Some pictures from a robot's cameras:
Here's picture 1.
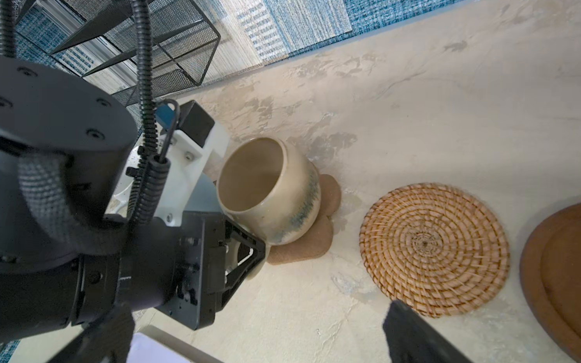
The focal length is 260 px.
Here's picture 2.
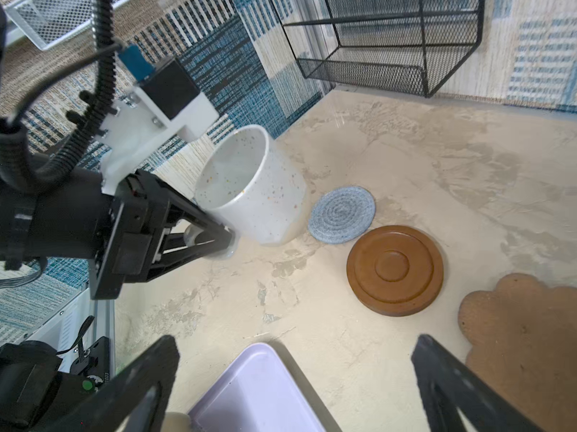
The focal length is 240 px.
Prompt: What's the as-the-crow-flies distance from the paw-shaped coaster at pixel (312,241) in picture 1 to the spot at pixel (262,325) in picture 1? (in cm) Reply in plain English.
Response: The distance from the paw-shaped coaster at pixel (312,241) in picture 1 to the spot at pixel (262,325) in picture 1 is 9.6 centimeters.

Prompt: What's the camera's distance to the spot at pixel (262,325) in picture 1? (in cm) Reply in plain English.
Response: From the look of it, the spot at pixel (262,325) in picture 1 is 28.0 centimeters from the camera.

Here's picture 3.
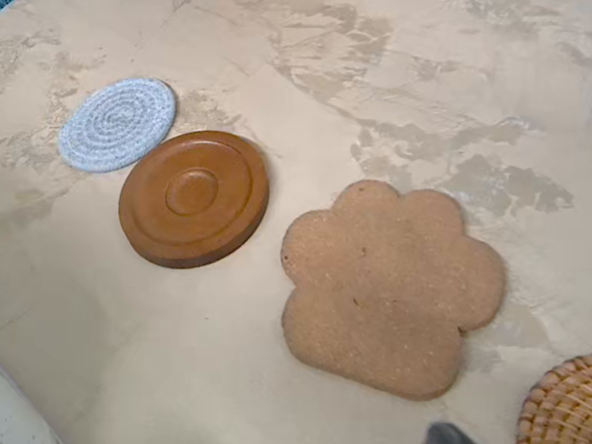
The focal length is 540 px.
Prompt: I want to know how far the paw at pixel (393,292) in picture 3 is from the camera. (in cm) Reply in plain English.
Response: From the look of it, the paw at pixel (393,292) in picture 3 is 32.7 centimeters from the camera.

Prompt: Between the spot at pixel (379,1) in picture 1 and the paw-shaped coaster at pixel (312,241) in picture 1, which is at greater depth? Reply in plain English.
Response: Given the spot at pixel (379,1) in picture 1 and the paw-shaped coaster at pixel (312,241) in picture 1, the farther one from the lens is the spot at pixel (379,1) in picture 1.

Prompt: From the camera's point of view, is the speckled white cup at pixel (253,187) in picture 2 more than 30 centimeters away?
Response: nope

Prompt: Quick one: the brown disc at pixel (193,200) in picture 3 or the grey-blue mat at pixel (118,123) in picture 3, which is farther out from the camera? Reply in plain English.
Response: Between the grey-blue mat at pixel (118,123) in picture 3 and the brown disc at pixel (193,200) in picture 3, the one lying at greater depth is the grey-blue mat.

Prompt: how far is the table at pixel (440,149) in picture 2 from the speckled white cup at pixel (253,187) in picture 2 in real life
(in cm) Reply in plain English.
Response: From the speckled white cup at pixel (253,187) in picture 2 to the table at pixel (440,149) in picture 2 it is 33.0 centimeters.

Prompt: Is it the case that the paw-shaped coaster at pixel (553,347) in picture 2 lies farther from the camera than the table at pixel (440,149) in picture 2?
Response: nope

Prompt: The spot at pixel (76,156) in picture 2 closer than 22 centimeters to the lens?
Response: yep

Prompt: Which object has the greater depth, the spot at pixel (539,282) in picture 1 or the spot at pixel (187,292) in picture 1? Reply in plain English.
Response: Ranking the spot at pixel (539,282) in picture 1 and the spot at pixel (187,292) in picture 1 by depth, the farther comes out as the spot at pixel (539,282) in picture 1.

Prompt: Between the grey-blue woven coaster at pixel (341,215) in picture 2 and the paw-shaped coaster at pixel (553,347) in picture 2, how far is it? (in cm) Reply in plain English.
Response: A string stretched from the paw-shaped coaster at pixel (553,347) in picture 2 to the grey-blue woven coaster at pixel (341,215) in picture 2 would measure 24.9 centimeters.

